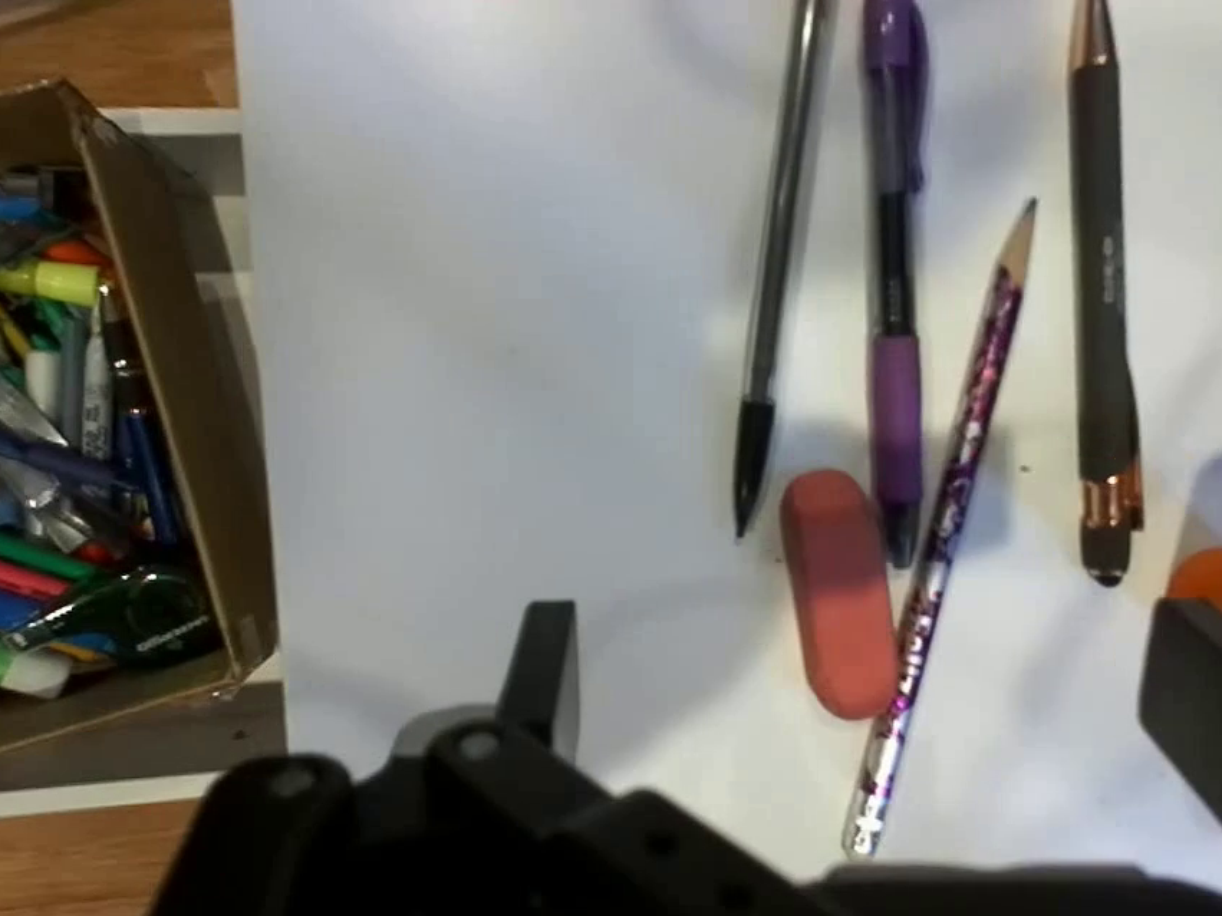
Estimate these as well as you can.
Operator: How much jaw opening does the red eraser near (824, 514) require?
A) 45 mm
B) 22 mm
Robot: B
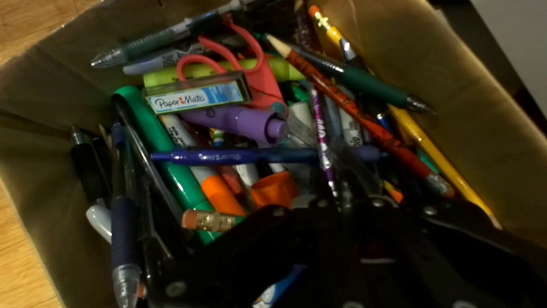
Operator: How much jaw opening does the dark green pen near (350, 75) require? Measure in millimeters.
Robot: 13 mm
